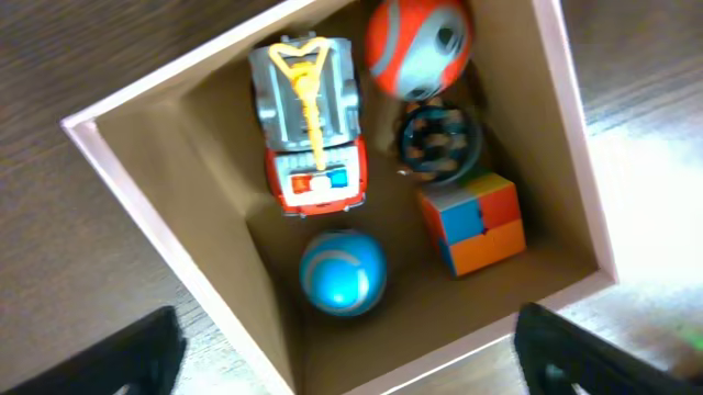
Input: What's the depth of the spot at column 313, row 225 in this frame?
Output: That's 0.265 metres.
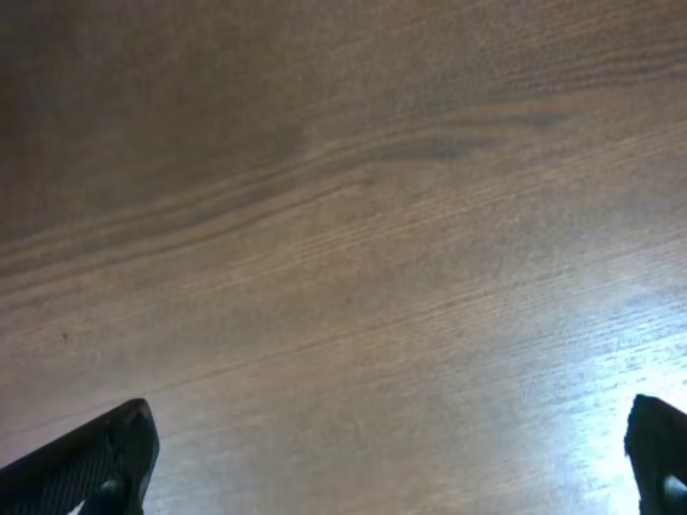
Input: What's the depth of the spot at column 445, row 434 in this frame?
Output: That's 0.249 metres.
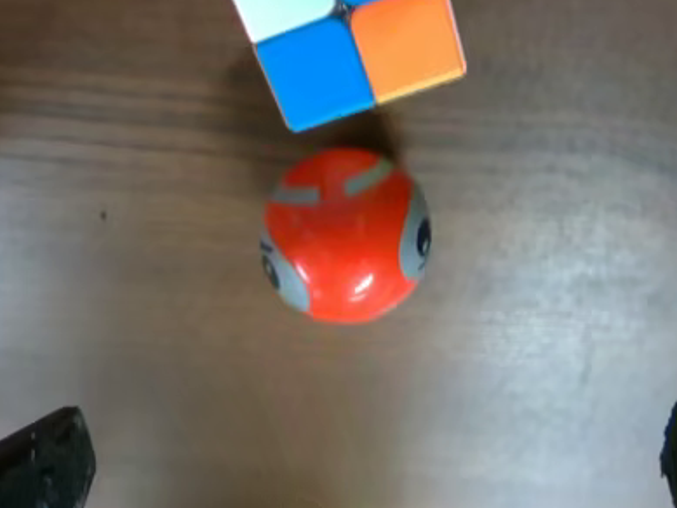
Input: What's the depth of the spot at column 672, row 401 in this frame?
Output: That's 0.270 metres.
